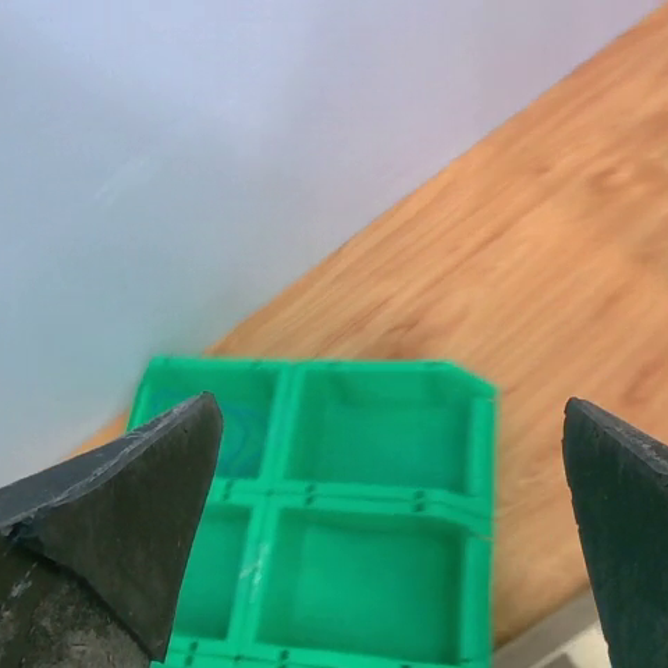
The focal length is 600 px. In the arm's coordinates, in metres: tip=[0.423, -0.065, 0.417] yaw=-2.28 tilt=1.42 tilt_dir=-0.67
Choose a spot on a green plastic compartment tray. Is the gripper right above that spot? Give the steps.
Green plastic compartment tray: pixel (336, 581)
Where the gripper would land: (479, 597)
Offset right in the image ≈ -0.126 m
Offset up in the image ≈ 0.019 m
Image right, in the arm's axes = (cos(yaw), sin(yaw)) = (cos(-2.28), sin(-2.28)) = (-0.651, -0.759)
Image up, in the arm's axes = (-sin(yaw), cos(yaw)) = (0.759, -0.651)
Move = offset right × image right + offset up × image up = -0.126 × (-0.651, -0.759) + 0.019 × (0.759, -0.651) = (0.096, 0.083) m
New position = tip + move = (0.423, -0.065) + (0.096, 0.083) = (0.519, 0.018) m
Length of the move = √(0.096² + 0.083²) = 0.127 m
Lined up (within 0.02 m)? 0.127 ≥ 0.02, so no
